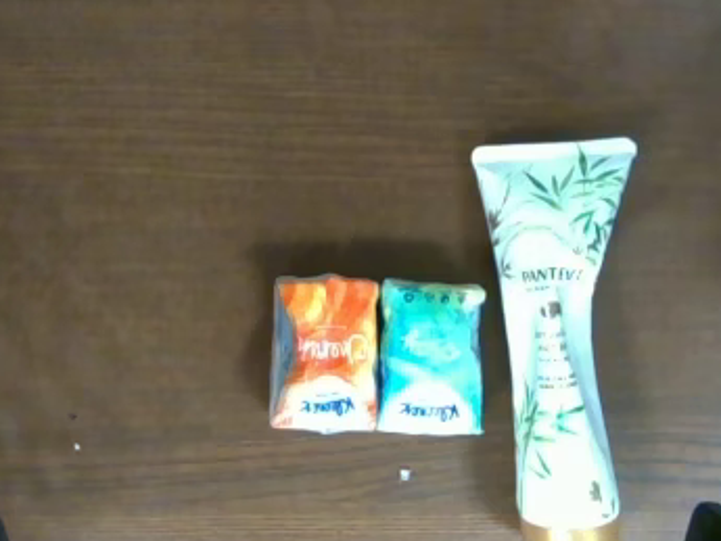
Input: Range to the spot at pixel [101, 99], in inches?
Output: approx. 13.8 in
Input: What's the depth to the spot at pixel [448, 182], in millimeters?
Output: approx. 358 mm
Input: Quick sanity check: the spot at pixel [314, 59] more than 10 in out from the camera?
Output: yes
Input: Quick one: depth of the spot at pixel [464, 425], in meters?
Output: approx. 0.326 m
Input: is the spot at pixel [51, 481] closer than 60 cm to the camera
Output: yes
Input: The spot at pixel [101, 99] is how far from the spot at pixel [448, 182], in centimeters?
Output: approx. 18.4 cm
